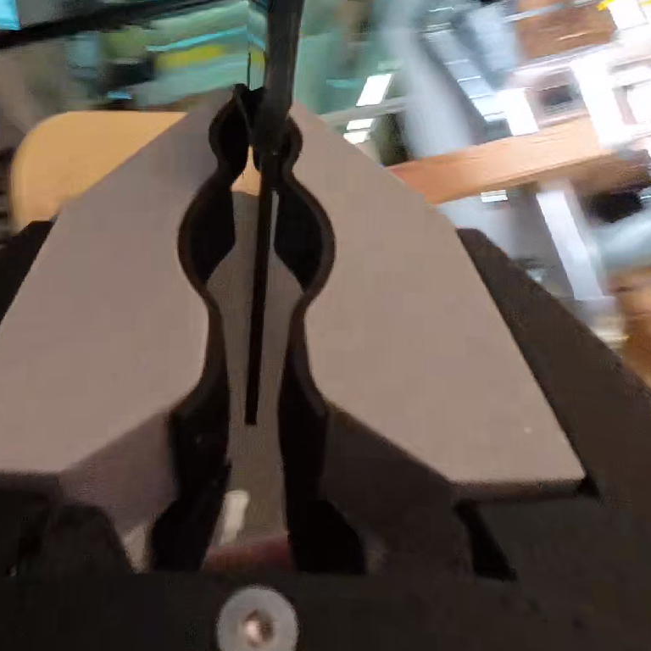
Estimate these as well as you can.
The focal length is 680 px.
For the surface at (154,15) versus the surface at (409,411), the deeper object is the surface at (154,15).
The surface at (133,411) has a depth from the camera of 0.07 m.
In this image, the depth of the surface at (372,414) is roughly 0.07 m.
